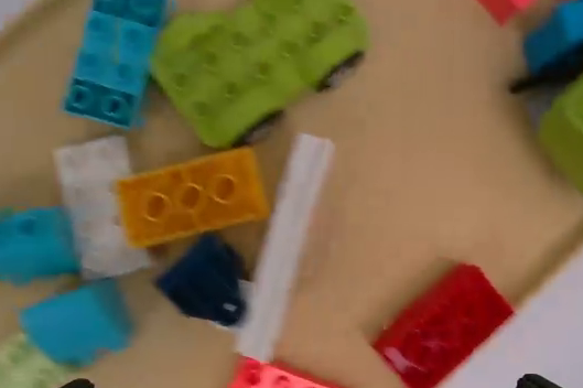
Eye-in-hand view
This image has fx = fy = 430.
point-to-point distance the slim white bar at (285, 247)–the orange block at (194, 197) - 50 mm.
required jaw opening for the slim white bar - 16 mm.
the slim white bar length - 96 mm.
